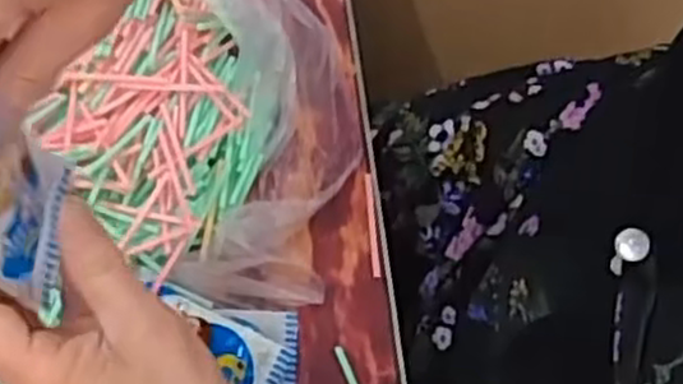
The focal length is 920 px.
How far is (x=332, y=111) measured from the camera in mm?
527

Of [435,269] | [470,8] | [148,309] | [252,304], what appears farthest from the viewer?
[470,8]

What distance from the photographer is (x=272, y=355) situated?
0.49 m

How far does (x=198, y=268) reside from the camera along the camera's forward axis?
1.643 ft

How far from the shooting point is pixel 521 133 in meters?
0.58

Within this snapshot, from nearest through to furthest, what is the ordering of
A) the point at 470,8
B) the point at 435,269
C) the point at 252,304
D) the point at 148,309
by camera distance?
the point at 148,309 → the point at 252,304 → the point at 435,269 → the point at 470,8

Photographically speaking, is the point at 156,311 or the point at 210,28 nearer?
the point at 156,311

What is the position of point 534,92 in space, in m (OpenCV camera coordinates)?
(0.124, -0.064, 0.600)

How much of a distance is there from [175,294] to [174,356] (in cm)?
15.9

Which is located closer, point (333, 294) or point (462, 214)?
point (333, 294)

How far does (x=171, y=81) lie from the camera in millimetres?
513

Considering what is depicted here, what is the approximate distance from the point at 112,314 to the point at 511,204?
29.6 centimetres

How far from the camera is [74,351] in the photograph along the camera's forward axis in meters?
0.34

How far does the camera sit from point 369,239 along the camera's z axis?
1.735 ft

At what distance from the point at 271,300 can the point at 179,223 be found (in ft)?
0.22

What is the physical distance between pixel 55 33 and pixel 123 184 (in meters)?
0.20

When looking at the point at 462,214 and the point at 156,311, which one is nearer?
the point at 156,311

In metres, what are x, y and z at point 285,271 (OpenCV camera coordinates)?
(-0.031, 0.043, 0.502)

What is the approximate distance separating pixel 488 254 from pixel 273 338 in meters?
0.15

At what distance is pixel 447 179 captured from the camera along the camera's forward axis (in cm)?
58.9

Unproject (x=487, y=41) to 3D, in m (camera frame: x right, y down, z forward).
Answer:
(0.128, -0.133, 0.826)

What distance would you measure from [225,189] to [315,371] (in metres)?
0.11

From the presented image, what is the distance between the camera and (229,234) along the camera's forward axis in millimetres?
505
